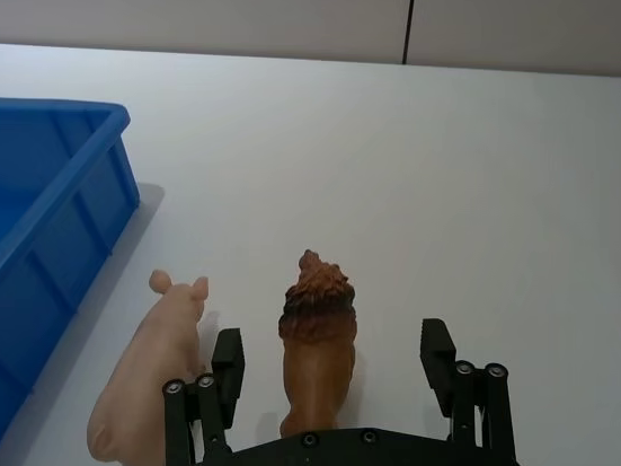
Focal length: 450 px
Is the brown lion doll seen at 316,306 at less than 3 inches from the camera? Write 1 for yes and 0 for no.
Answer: 0
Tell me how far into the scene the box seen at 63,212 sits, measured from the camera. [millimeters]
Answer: Approximately 238 millimeters.
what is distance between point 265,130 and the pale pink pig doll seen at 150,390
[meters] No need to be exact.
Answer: Estimated: 0.27 meters.
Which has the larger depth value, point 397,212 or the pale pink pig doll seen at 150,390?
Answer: Point 397,212 is the farther one.
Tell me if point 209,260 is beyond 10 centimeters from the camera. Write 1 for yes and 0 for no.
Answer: 1
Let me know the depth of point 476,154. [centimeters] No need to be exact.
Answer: Roughly 37 centimeters from the viewpoint.
